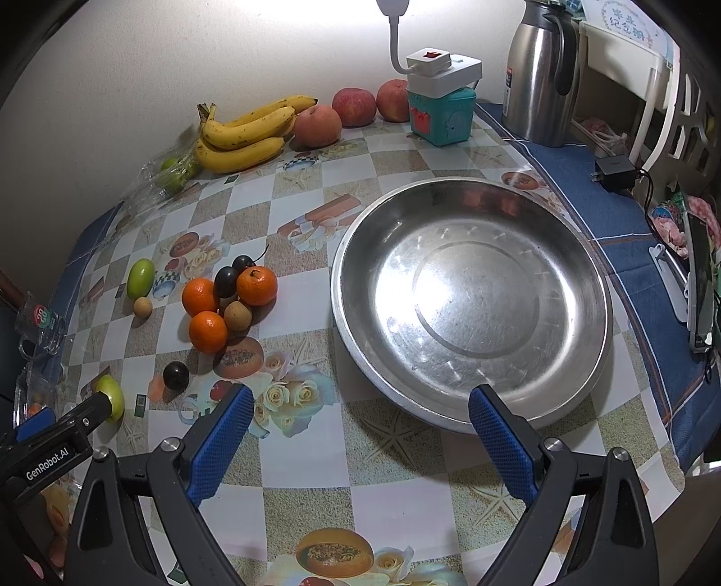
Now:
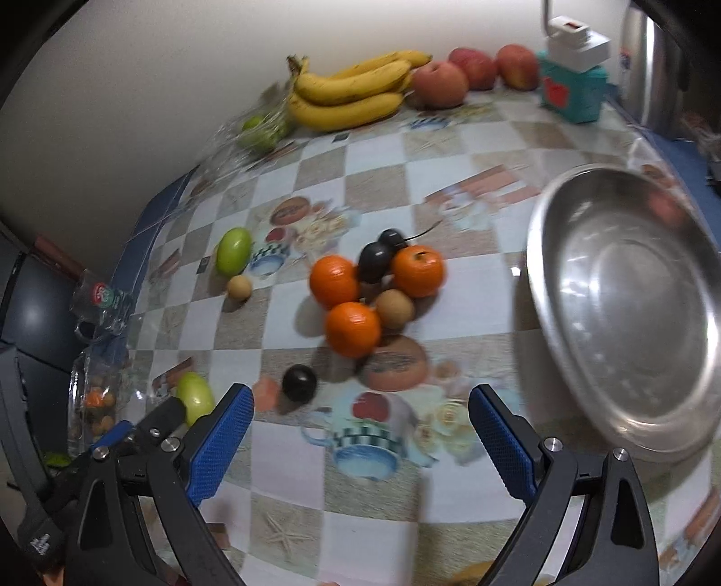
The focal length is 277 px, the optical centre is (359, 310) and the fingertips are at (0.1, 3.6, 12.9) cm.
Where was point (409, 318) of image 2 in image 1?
[250, 323]
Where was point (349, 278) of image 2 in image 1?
[208, 294]
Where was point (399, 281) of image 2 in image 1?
[240, 294]
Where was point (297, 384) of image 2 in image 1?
[172, 375]
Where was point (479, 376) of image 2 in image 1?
[299, 364]
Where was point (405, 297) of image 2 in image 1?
[245, 305]
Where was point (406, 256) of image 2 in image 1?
[245, 274]
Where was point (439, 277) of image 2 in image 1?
[268, 289]
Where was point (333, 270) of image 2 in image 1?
[197, 288]
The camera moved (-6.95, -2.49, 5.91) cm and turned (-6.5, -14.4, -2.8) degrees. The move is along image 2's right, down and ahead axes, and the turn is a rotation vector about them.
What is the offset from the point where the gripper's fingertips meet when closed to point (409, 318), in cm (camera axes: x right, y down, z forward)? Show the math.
In image 1: (250, 323)
Lens distortion: too large to triangulate
Depth by eye ≈ 18.0 cm
Right of the camera = (x - centre x) × depth / focal length = (409 - 359) × 18.0 / 277 = 3.2 cm
Down from the camera = (y - centre y) × depth / focal length = (318 - 310) × 18.0 / 277 = 0.5 cm
Offset = (right, down, depth) - fingertips = (3.2, 0.5, 18.0) - (0.1, 3.6, 12.9) = (3.1, -3.1, 5.1) cm
Would the fingertips close on that exact spot? no
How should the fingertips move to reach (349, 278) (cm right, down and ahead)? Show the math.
In image 1: (208, 294)
Lens distortion: too large to triangulate
Depth by eye ≈ 18.7 cm
Right of the camera = (x - centre x) × depth / focal length = (349 - 359) × 18.7 / 277 = -0.7 cm
Down from the camera = (y - centre y) × depth / focal length = (278 - 310) × 18.7 / 277 = -2.2 cm
Offset = (right, down, depth) - fingertips = (-0.7, -2.2, 18.7) - (0.1, 3.6, 12.9) = (-0.8, -5.8, 5.8) cm
Would the fingertips close on that exact spot? no
